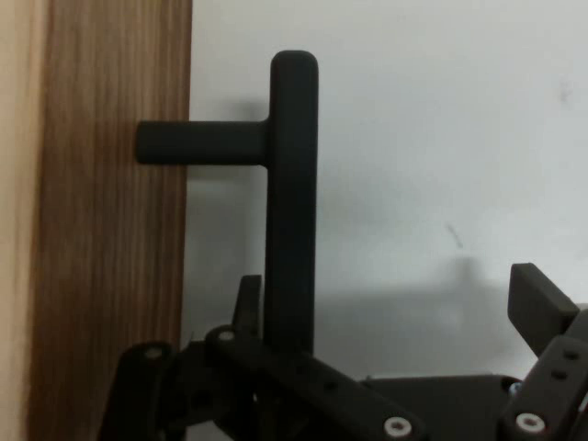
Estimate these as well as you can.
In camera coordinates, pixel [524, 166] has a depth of 21.7 cm.
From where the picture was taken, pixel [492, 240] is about 21.6 cm away.
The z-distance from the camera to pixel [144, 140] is 17.2 cm.
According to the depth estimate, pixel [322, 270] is 22.2 cm from the camera.
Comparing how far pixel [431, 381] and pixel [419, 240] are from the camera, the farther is pixel [419, 240].
